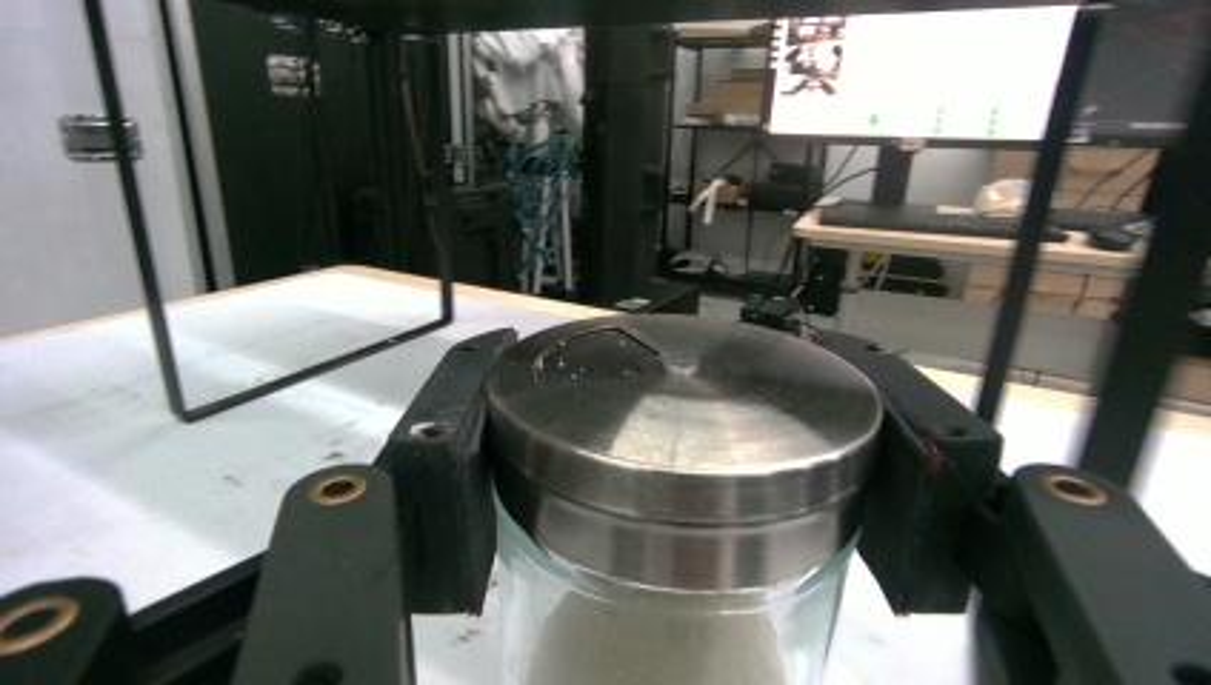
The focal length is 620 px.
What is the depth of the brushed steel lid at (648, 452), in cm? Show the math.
Actual span ≈ 4.5 cm
Endpoints: (495, 452), (869, 452)
Span in the image = 869 - 495 = 374 px
Depth = focal length * actual span / span in the image = 620 * 4.5 / 374 = 7.5 cm
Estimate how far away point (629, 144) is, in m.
2.355
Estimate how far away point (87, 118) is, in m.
1.470
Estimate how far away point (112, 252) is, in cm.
156.7
